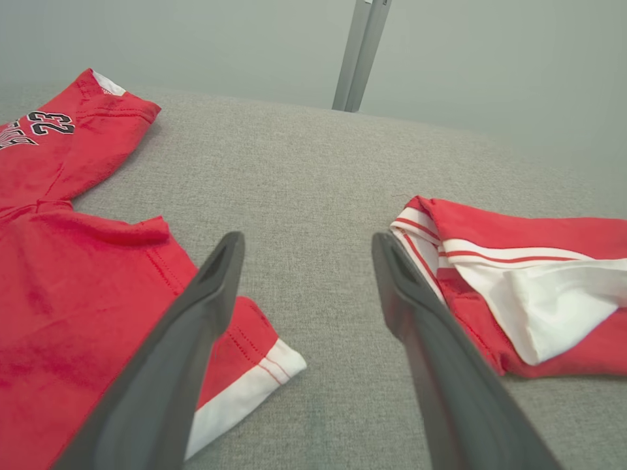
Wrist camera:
Q1. Find the distance between the point at (x=29, y=290) and the camera.
A1. 15.4 centimeters

Q2. Distance of the garment at (x=598, y=327) relative to the point at (x=290, y=190)?
A2. 24.0 centimeters

Q3. How far into the scene is the point at (x=335, y=87), counting from the camera?
A3. 72.9 centimeters

Q4. Need to know how much deeper the point at (x=513, y=133) is than the garment at (x=598, y=327).
A4. 65.4 centimeters

Q5. How much extra depth does the point at (x=173, y=39) have over the point at (x=504, y=232)?
A5. 36.7 centimeters

